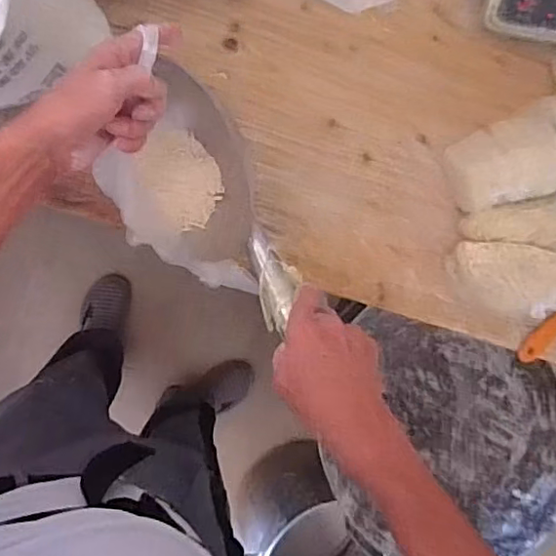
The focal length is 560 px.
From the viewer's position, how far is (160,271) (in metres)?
1.483

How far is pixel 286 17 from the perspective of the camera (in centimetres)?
76.1

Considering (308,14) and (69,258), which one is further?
(69,258)

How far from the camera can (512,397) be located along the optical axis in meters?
1.235

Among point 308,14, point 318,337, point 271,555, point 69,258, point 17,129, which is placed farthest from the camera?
point 69,258

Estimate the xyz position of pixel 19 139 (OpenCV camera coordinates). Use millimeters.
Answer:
(-200, -107, 408)

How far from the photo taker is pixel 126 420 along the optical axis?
1.430 meters

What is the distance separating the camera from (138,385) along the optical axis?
1460 millimetres

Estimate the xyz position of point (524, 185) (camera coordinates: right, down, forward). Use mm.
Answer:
(318, -125, 759)

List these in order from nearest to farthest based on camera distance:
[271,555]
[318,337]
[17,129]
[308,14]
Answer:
[17,129], [318,337], [308,14], [271,555]

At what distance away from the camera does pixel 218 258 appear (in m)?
0.653

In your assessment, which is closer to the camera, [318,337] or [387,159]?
[318,337]

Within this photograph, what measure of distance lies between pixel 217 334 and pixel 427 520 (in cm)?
105.1

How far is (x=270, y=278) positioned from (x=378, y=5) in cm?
47.3

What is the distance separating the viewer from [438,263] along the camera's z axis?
0.827m

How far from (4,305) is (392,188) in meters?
1.046

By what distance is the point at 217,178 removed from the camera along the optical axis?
0.647m

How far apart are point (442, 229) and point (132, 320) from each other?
3.035ft

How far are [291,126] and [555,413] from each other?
809 mm

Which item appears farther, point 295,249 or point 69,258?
point 69,258

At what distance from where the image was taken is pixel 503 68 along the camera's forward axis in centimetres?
81.2

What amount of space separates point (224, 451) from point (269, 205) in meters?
0.884

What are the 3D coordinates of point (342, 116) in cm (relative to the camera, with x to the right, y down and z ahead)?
(9.1, -23.4, 79.6)
